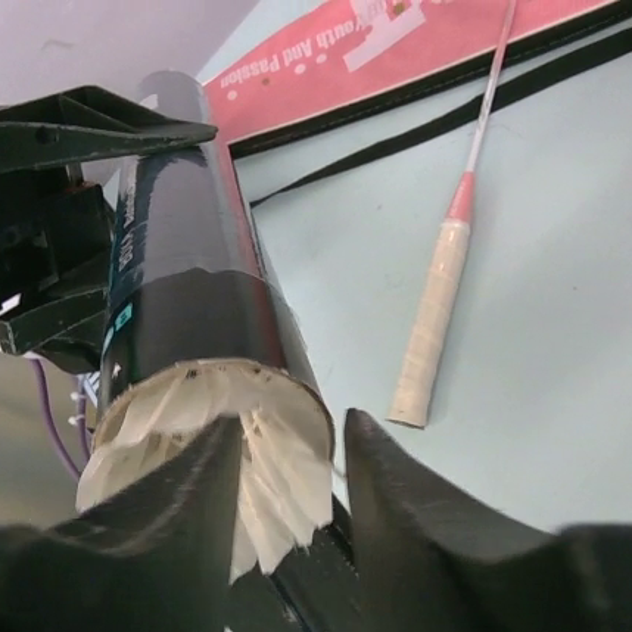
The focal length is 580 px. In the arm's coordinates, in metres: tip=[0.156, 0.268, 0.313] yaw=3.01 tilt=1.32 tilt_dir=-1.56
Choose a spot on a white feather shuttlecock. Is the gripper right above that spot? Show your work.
White feather shuttlecock: at (283, 472)
Spot straight below the gripper: (293, 423)
Gap right in the image ≈ -0.011 m
Gap up in the image ≈ -0.010 m
Image right, in the arm's axes = (cos(yaw), sin(yaw)) = (cos(3.01), sin(3.01)) = (-0.991, 0.131)
Image up, in the arm's axes = (-sin(yaw), cos(yaw)) = (-0.131, -0.991)
Move = gap right · image right + gap up · image up = -0.011 · (-0.991, 0.131) + (-0.010) · (-0.131, -0.991) = (0.012, 0.008) m
New position = tip + move = (0.156, 0.268) + (0.012, 0.008) = (0.168, 0.276) m
Length of the move = √(0.012² + 0.008²) = 0.014 m
Lined up (within 0.02 m)? 0.014 < 0.02, so yes
